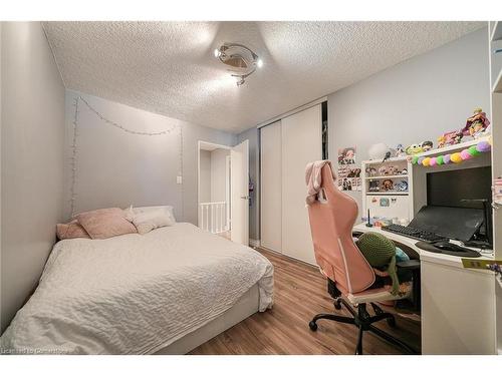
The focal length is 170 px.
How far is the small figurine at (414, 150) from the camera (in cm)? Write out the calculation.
Opposite edges: (405, 152), (422, 147)
Real size: about 15.4 cm
Size in the image = sqrt((422 - 405)^2 + (152 - 147)^2) = 18 px
Distance = focal length * real size / size in the image = 170 * 15.4 / 18 = 145.4 cm
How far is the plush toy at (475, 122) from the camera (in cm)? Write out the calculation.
Opposite edges: (485, 112), (463, 136)
Real size: about 22.0 cm
Size in the image = sqrt((485 - 463)^2 + (136 - 112)^2) = 33 px
Distance = focal length * real size / size in the image = 170 * 22.0 / 33 = 113.3 cm
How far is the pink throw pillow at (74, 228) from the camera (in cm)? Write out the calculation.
Opposite edges: (56, 235), (87, 233)
Real size: about 32.9 cm
Size in the image = sqrt((87 - 56)^2 + (235 - 233)^2) = 31 px
Distance = focal length * real size / size in the image = 170 * 32.9 / 31 = 180.4 cm
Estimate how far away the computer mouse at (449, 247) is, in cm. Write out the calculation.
Opposite edges: (433, 243), (465, 249)
Real size: about 18.6 cm
Size in the image = sqrt((465 - 433)^2 + (249 - 243)^2) = 33 px
Distance = focal length * real size / size in the image = 170 * 18.6 / 33 = 95.8 cm
